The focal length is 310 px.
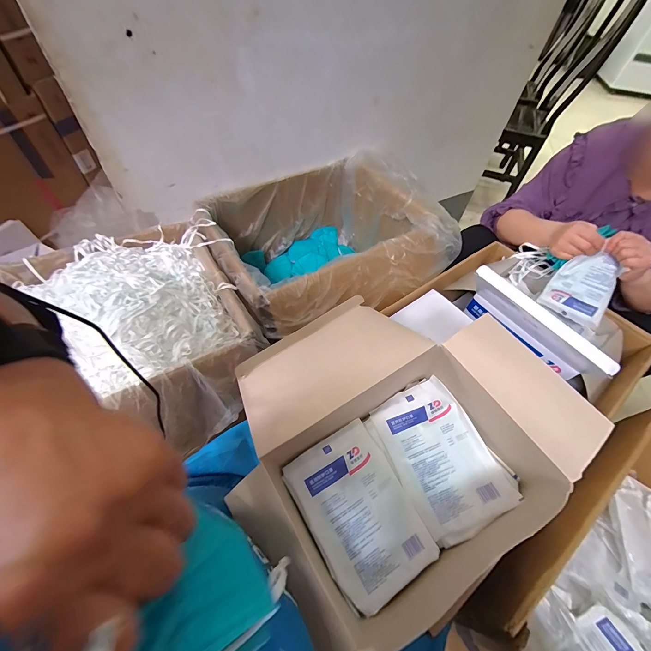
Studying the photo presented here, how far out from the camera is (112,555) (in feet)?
0.405

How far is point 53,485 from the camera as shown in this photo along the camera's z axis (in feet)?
0.419

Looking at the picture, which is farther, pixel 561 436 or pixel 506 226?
pixel 506 226

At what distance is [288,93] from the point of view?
3.112 feet

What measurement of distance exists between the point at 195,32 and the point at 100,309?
2.109ft

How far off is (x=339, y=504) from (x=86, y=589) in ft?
1.073

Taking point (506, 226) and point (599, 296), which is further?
point (506, 226)

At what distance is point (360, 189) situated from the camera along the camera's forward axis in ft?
3.519

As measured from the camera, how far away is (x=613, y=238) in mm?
626

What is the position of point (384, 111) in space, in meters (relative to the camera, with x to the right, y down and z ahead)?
(0.221, -0.798, 1.144)

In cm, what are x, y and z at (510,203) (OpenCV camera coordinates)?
(51.2, -33.7, 84.9)

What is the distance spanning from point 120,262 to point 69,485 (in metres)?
0.730

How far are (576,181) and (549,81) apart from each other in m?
1.867

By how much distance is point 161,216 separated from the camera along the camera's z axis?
87.0cm

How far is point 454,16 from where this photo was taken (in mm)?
1021

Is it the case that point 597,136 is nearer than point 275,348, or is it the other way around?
point 275,348

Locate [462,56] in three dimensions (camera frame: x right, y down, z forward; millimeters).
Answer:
(504, -986, 1125)

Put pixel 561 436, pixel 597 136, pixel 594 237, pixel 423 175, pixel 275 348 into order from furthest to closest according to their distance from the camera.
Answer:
pixel 423 175 > pixel 597 136 > pixel 594 237 > pixel 275 348 > pixel 561 436

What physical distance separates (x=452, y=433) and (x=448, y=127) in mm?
1392

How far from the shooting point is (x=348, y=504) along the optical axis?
39.8 centimetres

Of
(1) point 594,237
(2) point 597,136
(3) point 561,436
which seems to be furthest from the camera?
(2) point 597,136

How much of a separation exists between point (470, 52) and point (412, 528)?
4.982 ft

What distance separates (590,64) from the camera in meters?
1.550
